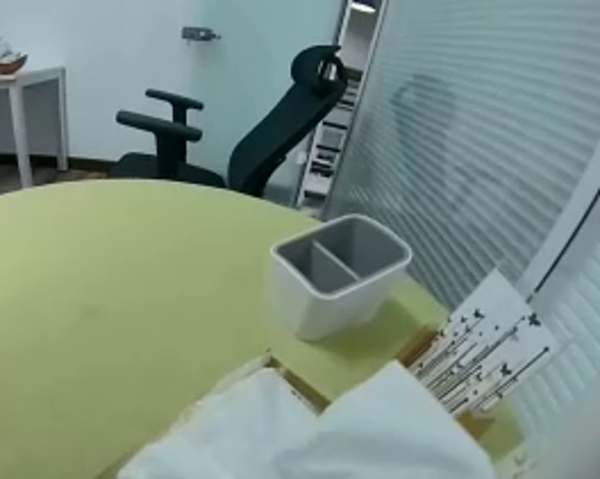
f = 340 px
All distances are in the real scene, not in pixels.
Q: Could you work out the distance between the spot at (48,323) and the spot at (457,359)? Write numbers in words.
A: thirty-seven centimetres
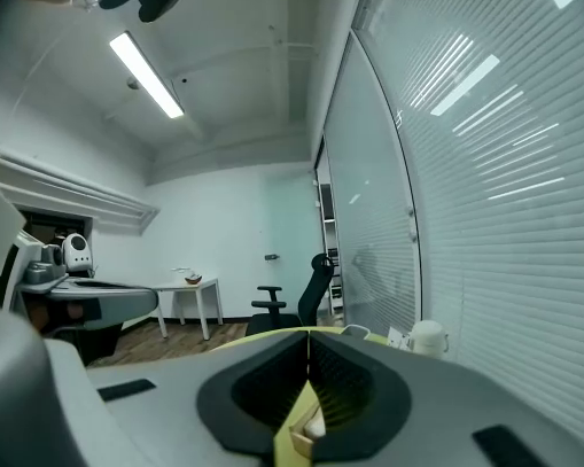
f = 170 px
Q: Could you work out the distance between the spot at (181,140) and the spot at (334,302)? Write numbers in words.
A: three hundred eighty-nine centimetres
